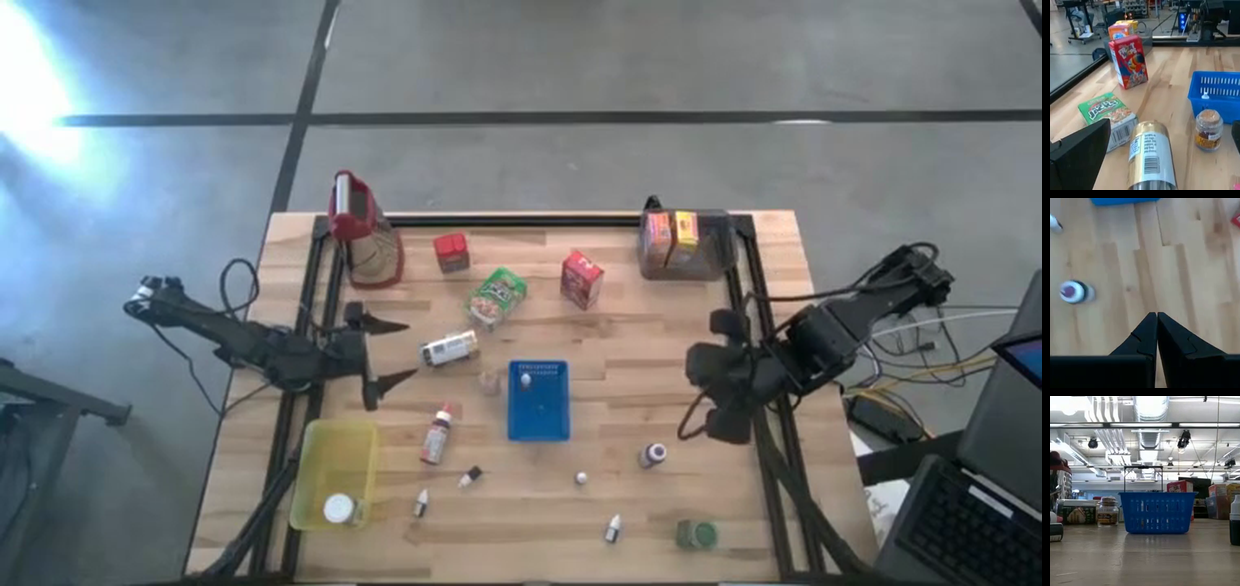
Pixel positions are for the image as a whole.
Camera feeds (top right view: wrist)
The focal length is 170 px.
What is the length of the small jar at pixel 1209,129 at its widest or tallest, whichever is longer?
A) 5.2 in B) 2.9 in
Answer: B)
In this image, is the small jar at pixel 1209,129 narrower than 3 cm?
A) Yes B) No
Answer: B)
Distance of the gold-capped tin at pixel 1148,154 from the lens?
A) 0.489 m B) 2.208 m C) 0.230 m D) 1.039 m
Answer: C)
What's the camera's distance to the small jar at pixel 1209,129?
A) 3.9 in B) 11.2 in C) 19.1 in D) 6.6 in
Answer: B)
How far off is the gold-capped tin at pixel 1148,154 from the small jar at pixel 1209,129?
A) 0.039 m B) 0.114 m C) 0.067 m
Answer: B)
